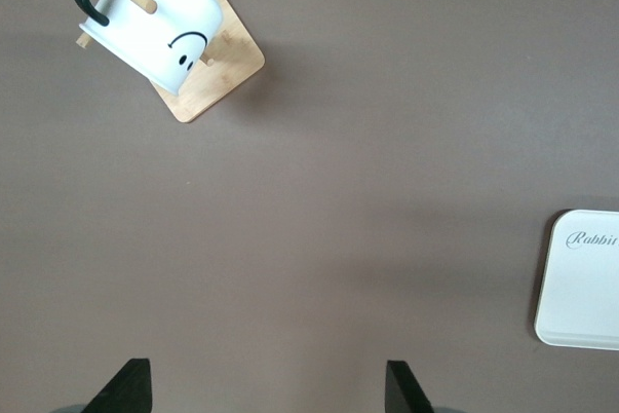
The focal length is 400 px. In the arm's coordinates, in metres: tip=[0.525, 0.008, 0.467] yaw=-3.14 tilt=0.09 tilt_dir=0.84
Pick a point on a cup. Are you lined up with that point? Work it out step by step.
Cup: at (161, 36)
Going straight down, the gripper lands at: (306, 223)
Error right in the image ~ -0.104 m
Error up in the image ~ 0.194 m
Image right, in the arm's axes = (cos(yaw), sin(yaw)) = (cos(-3.14), sin(-3.14)) = (-1.000, -0.002)
Image up, in the arm's axes = (-sin(yaw), cos(yaw)) = (0.002, -1.000)
Move = error right * image right + error up * image up = -0.104 * (-1.000, -0.002) + 0.194 * (0.002, -1.000) = (0.104, -0.194) m
Target = tip + move = (0.525, 0.008) + (0.104, -0.194) = (0.629, -0.186) m
Distance to move = sqrt(0.104**2 + (-0.194)**2) = 0.220 m
Lined up (within 0.02 m)? 0.220 >= 0.02, so no
